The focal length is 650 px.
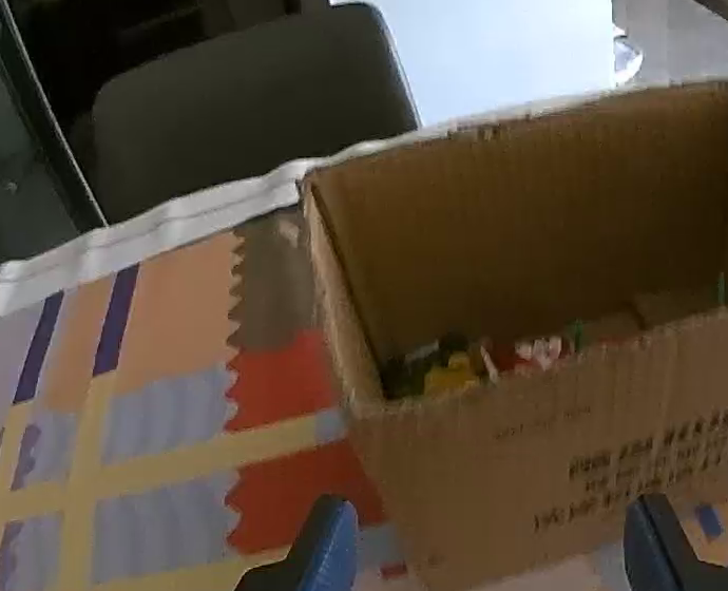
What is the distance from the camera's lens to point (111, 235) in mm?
635

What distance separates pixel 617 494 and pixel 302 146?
1.857 ft

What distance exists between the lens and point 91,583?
334mm

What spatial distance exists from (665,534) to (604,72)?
1469 mm

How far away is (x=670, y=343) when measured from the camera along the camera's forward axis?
0.578 feet

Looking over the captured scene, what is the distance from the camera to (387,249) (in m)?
0.318

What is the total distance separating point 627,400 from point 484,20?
1.250 metres

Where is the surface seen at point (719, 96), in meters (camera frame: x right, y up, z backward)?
(0.172, 0.104, -0.279)

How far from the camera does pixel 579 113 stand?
0.283 m

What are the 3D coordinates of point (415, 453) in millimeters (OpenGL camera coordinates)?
(15, -48, -192)

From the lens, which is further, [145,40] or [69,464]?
[145,40]

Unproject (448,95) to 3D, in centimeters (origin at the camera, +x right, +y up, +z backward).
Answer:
(17.5, 44.2, -137.9)

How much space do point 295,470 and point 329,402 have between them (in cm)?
5.0

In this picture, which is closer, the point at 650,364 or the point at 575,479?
the point at 650,364

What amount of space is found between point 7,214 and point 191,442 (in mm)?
1538

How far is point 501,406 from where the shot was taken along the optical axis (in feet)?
0.602

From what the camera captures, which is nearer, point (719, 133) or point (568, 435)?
point (568, 435)

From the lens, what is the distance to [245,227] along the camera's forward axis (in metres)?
0.570

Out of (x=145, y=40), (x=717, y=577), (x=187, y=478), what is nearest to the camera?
(x=717, y=577)

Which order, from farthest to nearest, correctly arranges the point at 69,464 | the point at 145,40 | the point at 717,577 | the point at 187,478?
the point at 145,40, the point at 69,464, the point at 187,478, the point at 717,577

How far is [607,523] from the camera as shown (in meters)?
0.254

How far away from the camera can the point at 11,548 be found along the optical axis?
36.7cm

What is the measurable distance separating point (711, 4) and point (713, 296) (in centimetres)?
312.3
